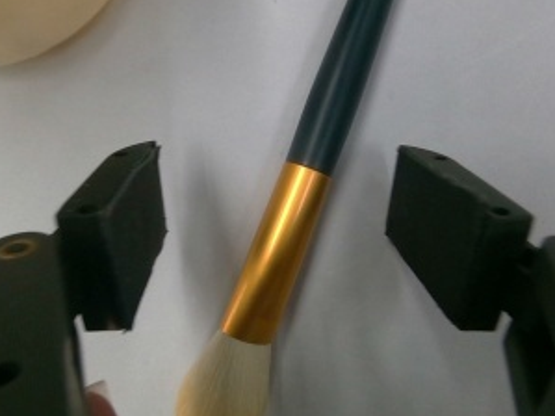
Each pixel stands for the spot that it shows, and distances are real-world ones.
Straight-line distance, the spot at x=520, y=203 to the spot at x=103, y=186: one hundred millimetres.
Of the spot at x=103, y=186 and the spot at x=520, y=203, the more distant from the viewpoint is the spot at x=520, y=203.
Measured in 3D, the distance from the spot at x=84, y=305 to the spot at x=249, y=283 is forty-one millimetres.
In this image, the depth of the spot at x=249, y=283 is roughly one hundred two millimetres.
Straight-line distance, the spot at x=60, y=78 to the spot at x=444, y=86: one hundred twelve millimetres.
